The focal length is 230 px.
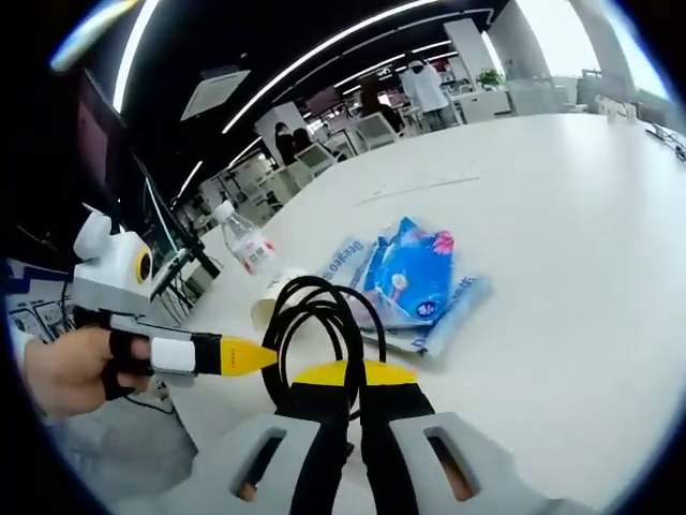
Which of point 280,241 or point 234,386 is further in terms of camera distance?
point 280,241

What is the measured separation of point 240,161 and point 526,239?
5.830 meters

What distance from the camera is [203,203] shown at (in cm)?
436.9

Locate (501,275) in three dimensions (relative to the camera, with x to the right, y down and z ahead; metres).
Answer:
(0.151, 0.015, 0.196)

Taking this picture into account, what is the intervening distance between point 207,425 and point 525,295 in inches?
16.23

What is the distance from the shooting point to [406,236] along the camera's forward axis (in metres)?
0.263

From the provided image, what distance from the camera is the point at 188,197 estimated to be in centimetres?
412.0

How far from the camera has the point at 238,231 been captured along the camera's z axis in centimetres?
29.8

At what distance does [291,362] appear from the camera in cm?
23.9

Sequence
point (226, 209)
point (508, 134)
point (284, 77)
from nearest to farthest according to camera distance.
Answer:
point (226, 209) → point (508, 134) → point (284, 77)

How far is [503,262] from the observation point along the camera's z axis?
0.206 metres

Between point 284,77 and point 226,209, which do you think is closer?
point 226,209

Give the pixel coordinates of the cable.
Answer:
(315, 323)

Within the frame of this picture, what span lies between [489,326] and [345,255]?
0.711 feet

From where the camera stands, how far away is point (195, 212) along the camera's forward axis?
169.27 inches

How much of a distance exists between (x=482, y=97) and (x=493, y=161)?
2.676 metres

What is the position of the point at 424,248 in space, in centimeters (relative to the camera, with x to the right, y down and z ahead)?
(8.4, -1.5, 25.6)

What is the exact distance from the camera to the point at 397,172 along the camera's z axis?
22.71 inches
